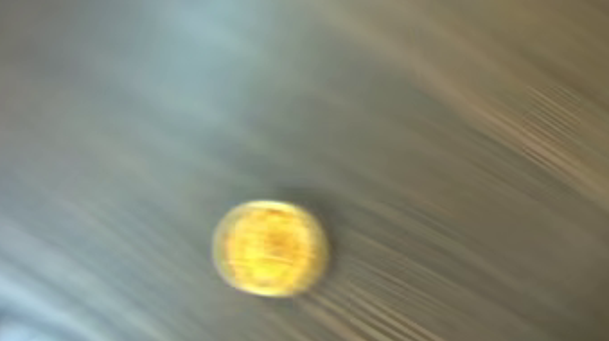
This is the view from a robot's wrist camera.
Question: how about the spot at pixel [444, 126], is it farther than 31 in from the camera
(yes/no)
Answer: no

Question: Estimate the distance from the camera to the spot at pixel [591, 67]. In inches, please. Answer in a sentence.
Answer: I'd estimate 12.9 in.

Question: How much distance separates the camera from the spot at pixel [270, 29], in inches? Answer in a sentence.
Answer: It's 13.7 in away.

Question: What distance is the spot at pixel [493, 286] from the camera at, in inches? Answer in a sentence.
Answer: The spot at pixel [493, 286] sits about 13.0 in away.

Question: Along the viewing direction, how far away is the spot at pixel [433, 270], in inches? Answer in a sentence.
Answer: It's about 13.1 in away.

Question: How far into the scene is the spot at pixel [178, 74], counting from the camera, in inches? Answer in a sentence.
Answer: That's 13.9 in.

